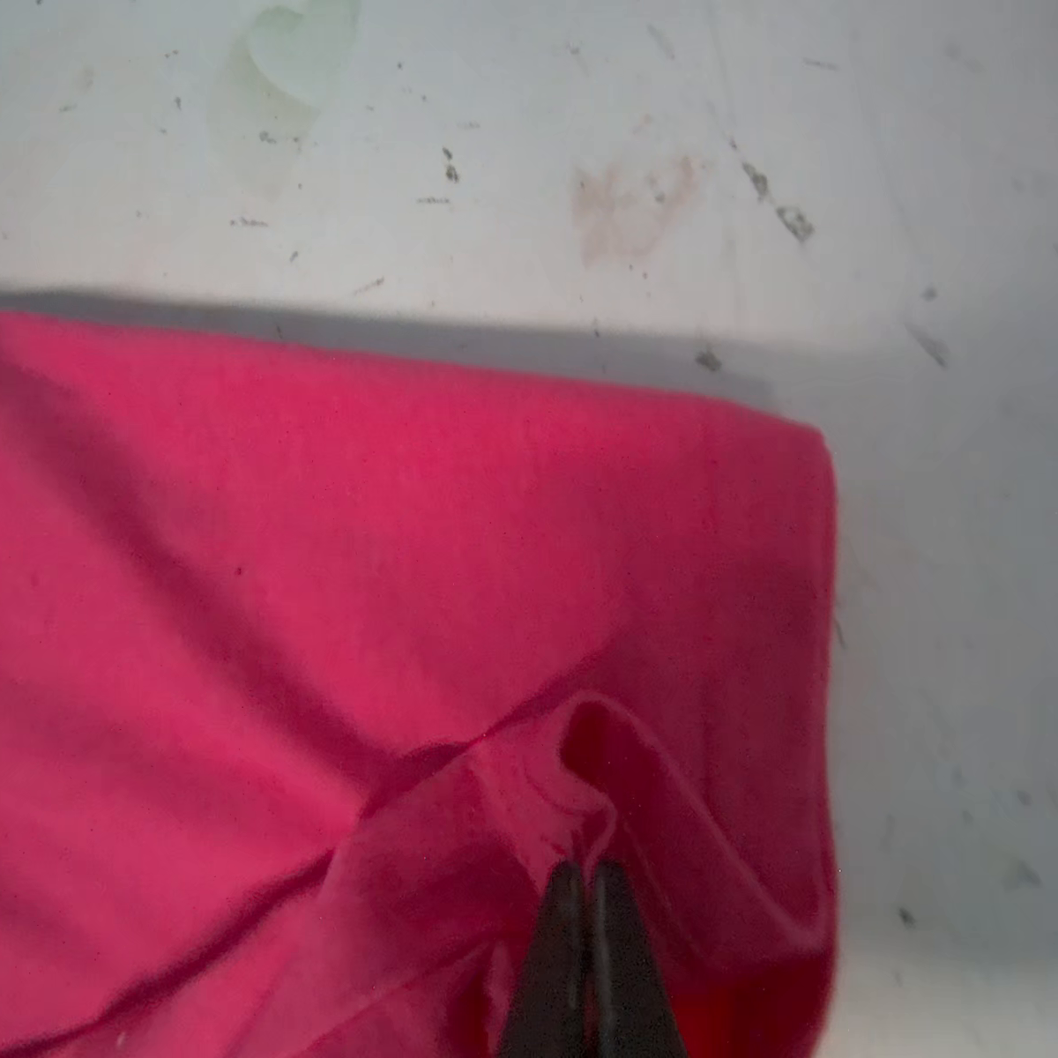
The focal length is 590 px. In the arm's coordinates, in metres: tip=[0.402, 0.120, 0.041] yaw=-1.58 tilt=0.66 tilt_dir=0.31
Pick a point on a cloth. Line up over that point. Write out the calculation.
Cloth: at (216, 644)
Going straight down, the gripper lands at: (588, 865)
Gap right in the image: about -0.078 m
Gap up in the image: about 0.037 m
Image right, in the arm's axes = (cos(yaw), sin(yaw)) = (cos(-1.58), sin(-1.58)) = (-0.009, -1.000)
Image up, in the arm's axes = (-sin(yaw), cos(yaw)) = (1.000, -0.009)
Move = gap right * image right + gap up * image up = -0.078 * (-0.009, -1.000) + 0.037 * (1.000, -0.009) = (0.038, 0.078) m
Goal = tip + move = (0.402, 0.120) + (0.038, 0.078) = (0.440, 0.198) m
Length of the move = sqrt(0.038^2 + 0.078^2) = 0.087 m
Lined up before the move (within 0.02 m)? 0.087 >= 0.02, so no
